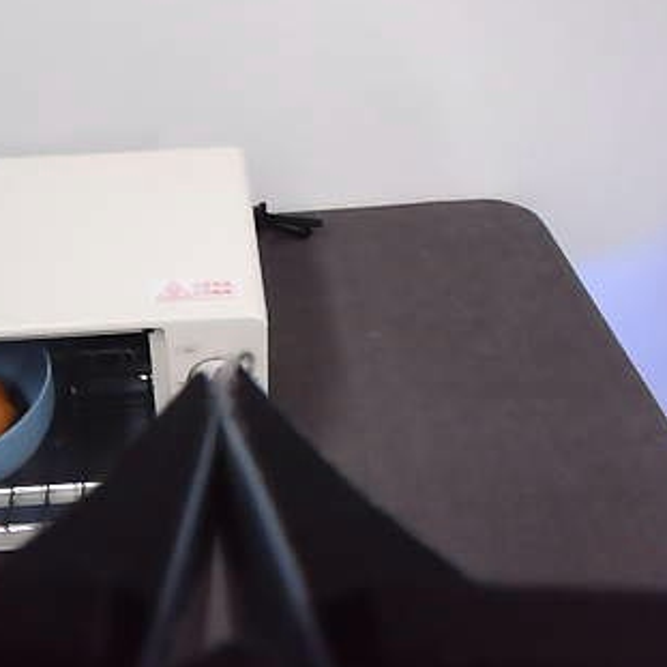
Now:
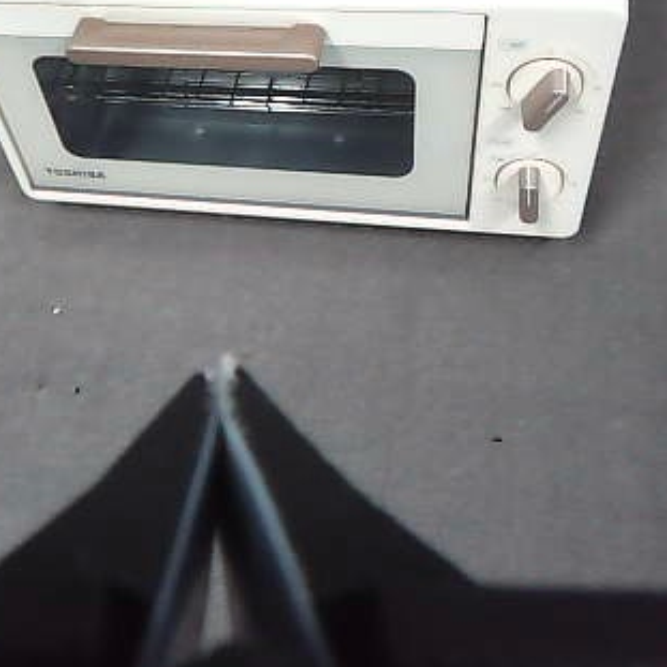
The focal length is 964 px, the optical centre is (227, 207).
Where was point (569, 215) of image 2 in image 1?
hidden
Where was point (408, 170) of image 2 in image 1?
hidden
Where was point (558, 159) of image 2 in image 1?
hidden
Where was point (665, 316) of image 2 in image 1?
hidden
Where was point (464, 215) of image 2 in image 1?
hidden
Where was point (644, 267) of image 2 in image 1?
hidden
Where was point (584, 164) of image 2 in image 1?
hidden
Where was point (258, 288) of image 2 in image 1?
out of view
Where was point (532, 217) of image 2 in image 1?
hidden
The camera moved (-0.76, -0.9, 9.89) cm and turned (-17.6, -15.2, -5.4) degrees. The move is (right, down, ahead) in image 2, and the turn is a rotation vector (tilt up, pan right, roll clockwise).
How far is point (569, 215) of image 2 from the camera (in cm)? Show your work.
Same point in image 1: hidden, so can't triangulate
Depth by eye: about 56.6 cm
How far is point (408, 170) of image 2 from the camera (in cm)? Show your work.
Same point in image 1: hidden, so can't triangulate
Depth by eye: about 56.9 cm
